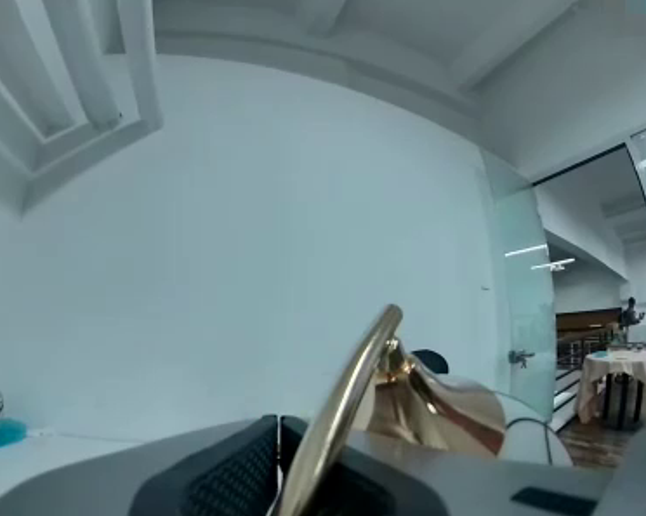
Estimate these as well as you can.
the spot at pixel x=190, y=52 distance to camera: 1.1 meters
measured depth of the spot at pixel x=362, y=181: 1.3 meters
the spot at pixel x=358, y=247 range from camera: 1.2 meters
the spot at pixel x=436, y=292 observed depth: 1.3 meters
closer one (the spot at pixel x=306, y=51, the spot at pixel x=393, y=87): the spot at pixel x=306, y=51
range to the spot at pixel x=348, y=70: 1.8 meters
